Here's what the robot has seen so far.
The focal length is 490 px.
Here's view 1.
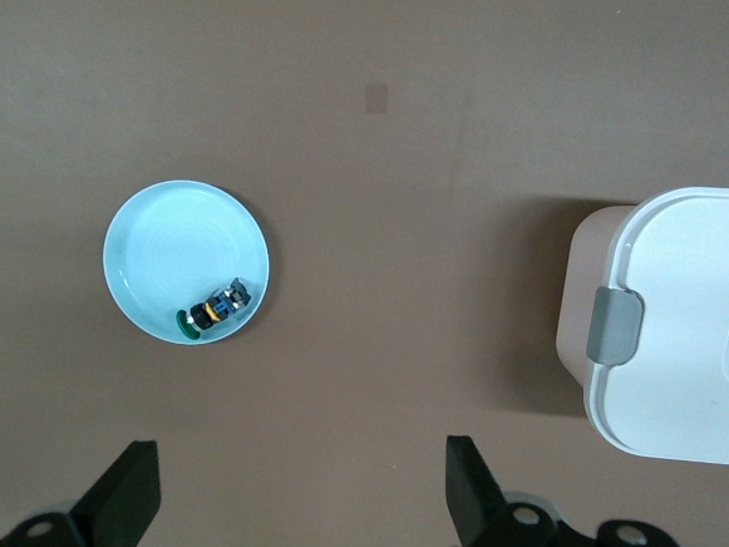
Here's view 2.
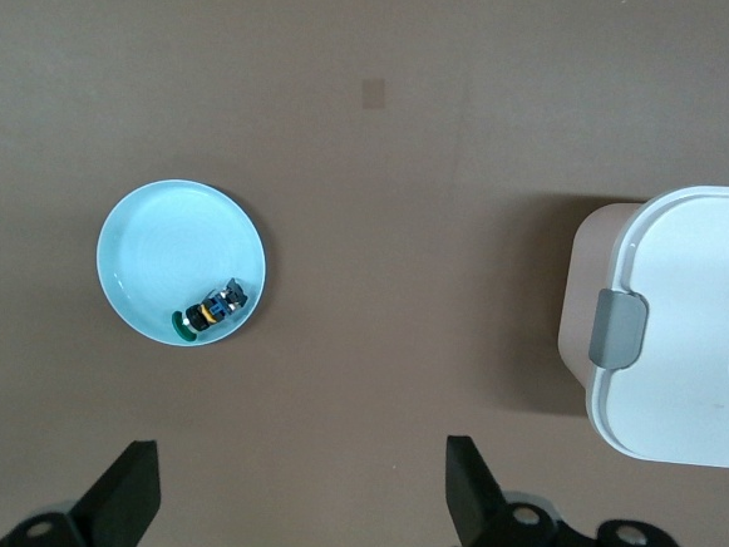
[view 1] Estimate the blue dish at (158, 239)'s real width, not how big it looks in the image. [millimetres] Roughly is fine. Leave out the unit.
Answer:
186
